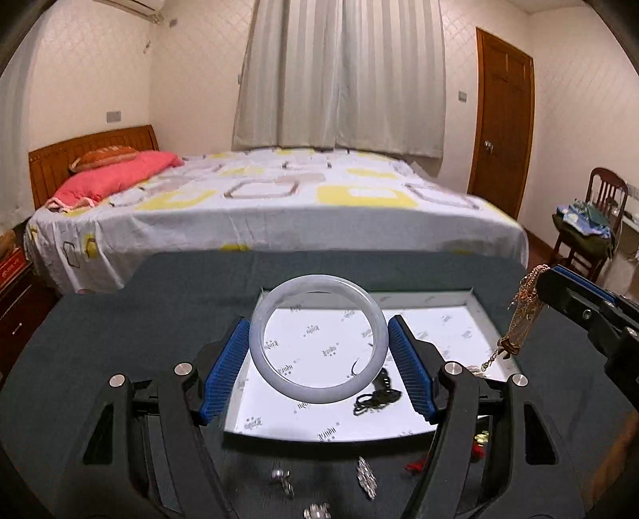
pixel <520, 235> camera depth:
551 mm
pixel <195, 306> distance from viewpoint:
346 mm
depth of pixel <364, 392>:
231 mm
distance between pixel <223, 319> and pixel <249, 332>:
242 mm
pixel <249, 332> camera range:
113 mm
pixel <314, 70> z-depth:
1430 mm
depth at pixel <223, 319>:
325 mm
